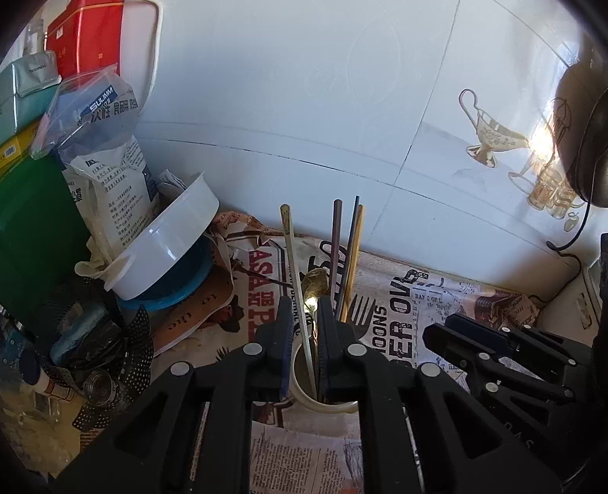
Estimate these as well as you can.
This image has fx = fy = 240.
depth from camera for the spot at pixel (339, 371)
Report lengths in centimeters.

7.1 cm

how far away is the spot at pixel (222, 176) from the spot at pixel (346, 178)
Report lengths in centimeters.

17.6 cm

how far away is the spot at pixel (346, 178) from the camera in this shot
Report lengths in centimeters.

29.4 cm

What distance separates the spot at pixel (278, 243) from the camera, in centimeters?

35.1 cm

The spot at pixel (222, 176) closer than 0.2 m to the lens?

nope

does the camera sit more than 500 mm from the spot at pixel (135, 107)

nope

